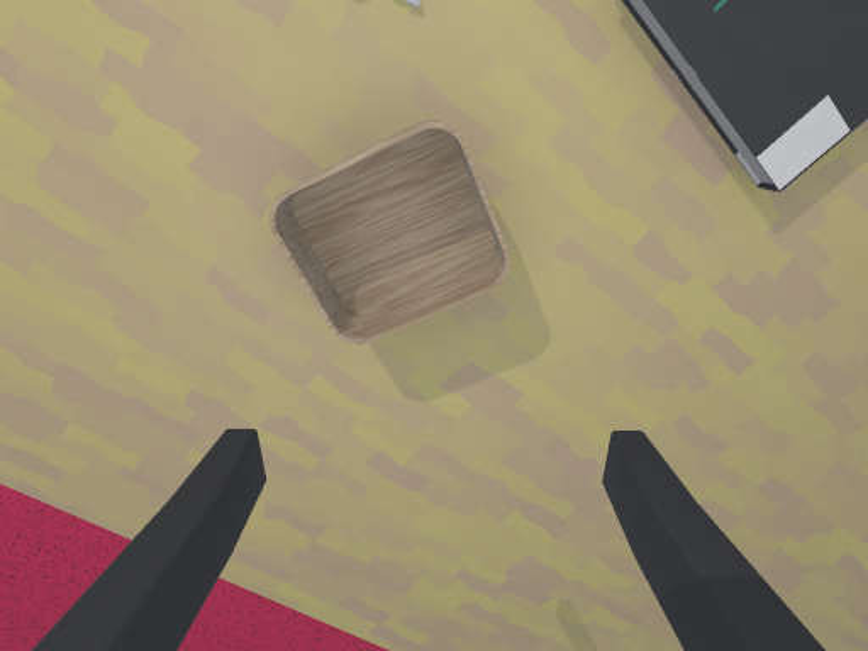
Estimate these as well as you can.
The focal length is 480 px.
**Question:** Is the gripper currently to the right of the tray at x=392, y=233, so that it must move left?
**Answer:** Yes.

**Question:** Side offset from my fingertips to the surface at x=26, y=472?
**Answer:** 26.7 cm to the left to line up with the surface at x=26, y=472.

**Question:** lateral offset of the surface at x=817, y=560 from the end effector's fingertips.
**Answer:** Something like 29.7 cm to the right.

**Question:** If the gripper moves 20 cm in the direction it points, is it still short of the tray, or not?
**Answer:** No.

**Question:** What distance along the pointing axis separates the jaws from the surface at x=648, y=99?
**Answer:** About 16.7 cm.

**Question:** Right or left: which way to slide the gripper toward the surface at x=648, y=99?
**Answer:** My answer: right.

